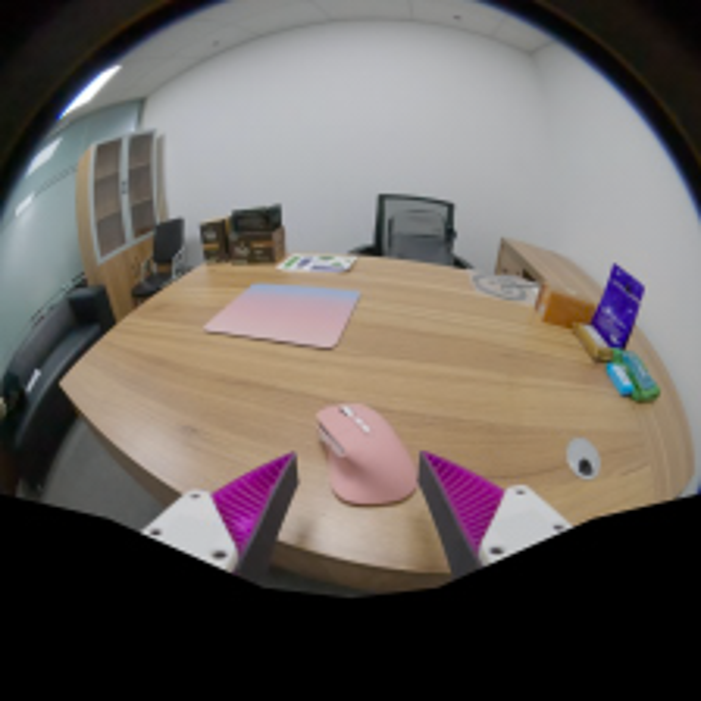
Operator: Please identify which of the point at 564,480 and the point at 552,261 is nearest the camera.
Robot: The point at 564,480.
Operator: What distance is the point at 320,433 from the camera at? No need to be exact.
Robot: 0.25 m.
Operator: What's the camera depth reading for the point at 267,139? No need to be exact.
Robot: 1.48 m.
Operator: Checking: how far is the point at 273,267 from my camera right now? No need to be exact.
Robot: 0.72 m.
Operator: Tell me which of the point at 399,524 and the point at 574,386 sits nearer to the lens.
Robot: The point at 399,524.
